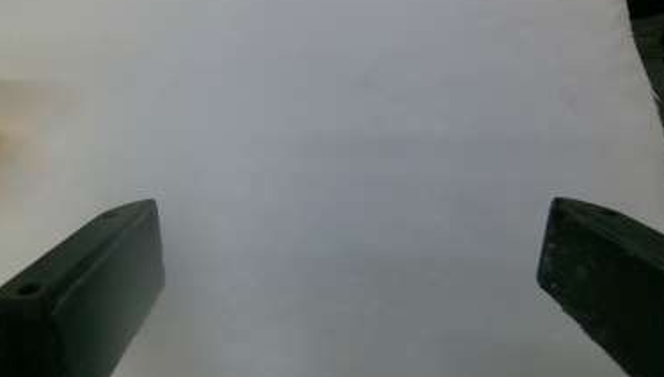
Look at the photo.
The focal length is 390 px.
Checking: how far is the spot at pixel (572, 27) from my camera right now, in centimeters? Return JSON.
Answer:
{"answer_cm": 21.8}
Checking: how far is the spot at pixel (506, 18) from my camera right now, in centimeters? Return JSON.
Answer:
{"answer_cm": 22.9}
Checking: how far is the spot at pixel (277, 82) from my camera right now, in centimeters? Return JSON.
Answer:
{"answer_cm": 22.1}
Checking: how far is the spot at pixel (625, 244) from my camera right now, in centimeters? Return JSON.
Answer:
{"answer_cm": 7.1}
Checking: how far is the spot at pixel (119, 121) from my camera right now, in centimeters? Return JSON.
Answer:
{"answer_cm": 21.9}
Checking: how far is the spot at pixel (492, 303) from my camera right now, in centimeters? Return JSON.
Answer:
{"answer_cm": 14.1}
